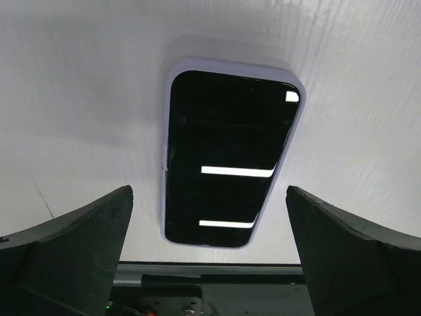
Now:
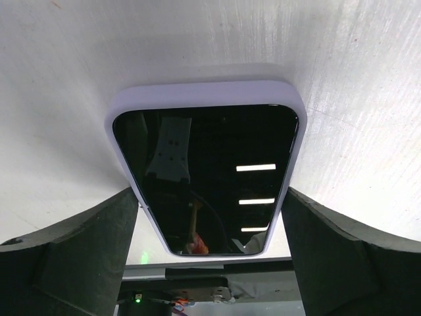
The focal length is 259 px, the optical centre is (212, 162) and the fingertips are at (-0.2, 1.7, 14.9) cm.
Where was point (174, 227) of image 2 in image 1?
[181, 201]
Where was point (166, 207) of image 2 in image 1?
[180, 175]
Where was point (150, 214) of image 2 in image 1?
[165, 181]
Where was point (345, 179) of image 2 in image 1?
[322, 171]
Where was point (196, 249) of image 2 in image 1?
[190, 235]
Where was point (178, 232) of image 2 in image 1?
[182, 207]
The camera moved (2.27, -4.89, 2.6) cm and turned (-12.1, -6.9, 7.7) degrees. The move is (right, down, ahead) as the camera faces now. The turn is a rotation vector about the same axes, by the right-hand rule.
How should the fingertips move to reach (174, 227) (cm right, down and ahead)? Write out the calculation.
Same point in image 1: (181, 201)
Lens distortion: small
Corrected for the turn = (181, 201) rotated by (12.1, 6.9, -7.7) degrees = (214, 148)
Disparity in y = 148 - 227 = -79 px
Pixels from centre = 148 - 162 = -14 px
Depth = (focal length * move down - pixels from centre * move ahead) / disparity = (259 * (-4.89) - (-14) * 2.6) / (-79) = (-1266.51 - (-36.4)) / (-79) = -1230.11 / (-79) = 15.6 cm
Right of the camera = (x - centre x) * depth / focal length = (174 - 212) * 15.6 / 259 = -2.3 cm
Down from the camera = (y - centre y) * depth / focal length = (227 - 162) * 15.6 / 259 = 3.9 cm
From the fingertips = (right, down, depth) - fingertips = (-2.3, 3.9, 15.6) - (-0.2, 1.7, 14.9) = (-2.1, 2.2, 0.7) cm
If I closed now, would that point be between the fingertips? no
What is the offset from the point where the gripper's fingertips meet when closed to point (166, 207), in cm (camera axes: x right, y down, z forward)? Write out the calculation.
Same point in image 1: (180, 175)
Lens distortion: small
Corrected for the turn = (180, 175) rotated by (12.1, 6.9, -7.7) degrees = (210, 122)
Disparity in y = 122 - 207 = -85 px
Pixels from centre = 122 - 162 = -40 px
Depth = (focal length * move down - pixels from centre * move ahead) / disparity = (259 * (-4.89) - (-40) * 2.6) / (-85) = (-1266.51 - (-104)) / (-85) = -1162.51 / (-85) = 13.7 cm
Right of the camera = (x - centre x) * depth / focal length = (166 - 212) * 13.7 / 259 = -2.4 cm
Down from the camera = (y - centre y) * depth / focal length = (207 - 162) * 13.7 / 259 = 2.4 cm
From the fingertips = (right, down, depth) - fingertips = (-2.4, 2.4, 13.7) - (-0.2, 1.7, 14.9) = (-2.2, 0.7, -1.2) cm
If I closed now, would that point be between the fingertips? maybe
